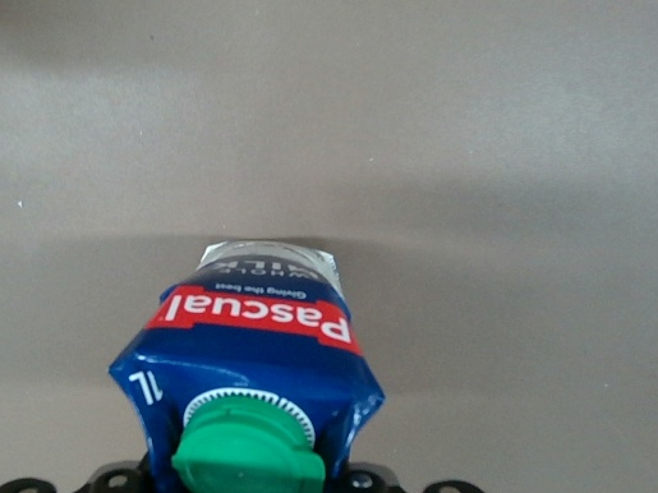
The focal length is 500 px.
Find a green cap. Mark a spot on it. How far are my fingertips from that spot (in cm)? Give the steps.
Where the fingertips would meet: pixel (250, 459), depth ≈ 16.4 cm
Green cap: pixel (244, 459), depth ≈ 10.7 cm
Forward = object depth - fingertip depth = 10.7 - 16.4 = -5.7 cm
Right of the fingertips ≈ 0.2 cm
Down from the fingertips ≈ -2.2 cm
Distance = √(forward² + right² + down²) = √((-5.7)² + 0.2² + (-2.2)²) = 6.1 cm
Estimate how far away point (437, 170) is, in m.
0.288
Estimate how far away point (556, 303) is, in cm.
30.6
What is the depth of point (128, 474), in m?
0.120
